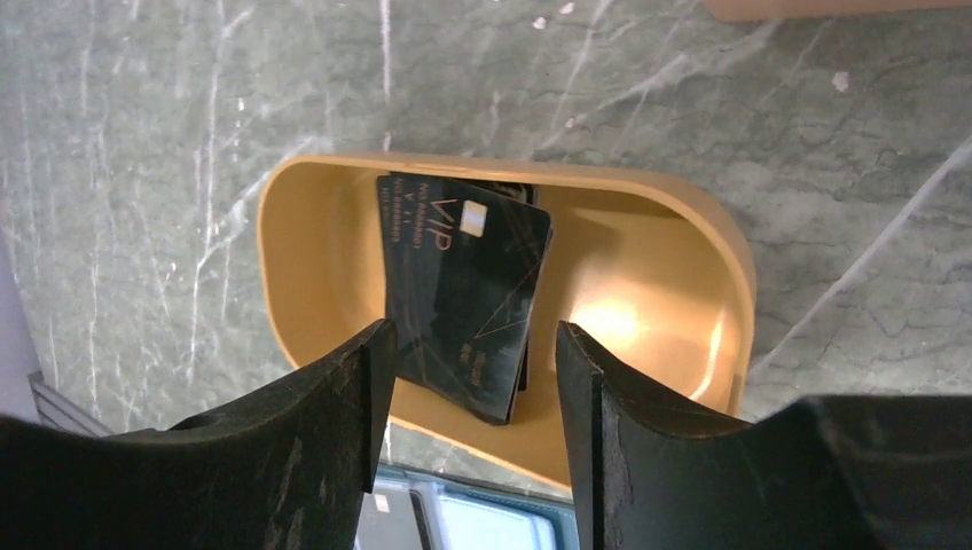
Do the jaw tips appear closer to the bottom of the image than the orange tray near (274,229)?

Yes.

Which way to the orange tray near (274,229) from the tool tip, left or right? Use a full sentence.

In this image, the orange tray near (274,229) sits on the gripper's left.

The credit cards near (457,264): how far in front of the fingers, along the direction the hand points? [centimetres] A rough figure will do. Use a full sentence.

Projected onto the approach axis, the distance from the fingertips to the credit cards near (457,264) comes to 3 centimetres.

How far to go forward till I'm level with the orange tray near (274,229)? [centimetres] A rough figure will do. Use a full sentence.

Counting only the direction the gripper points, the orange tray near (274,229) is ahead of the jaw tips by 7 centimetres.

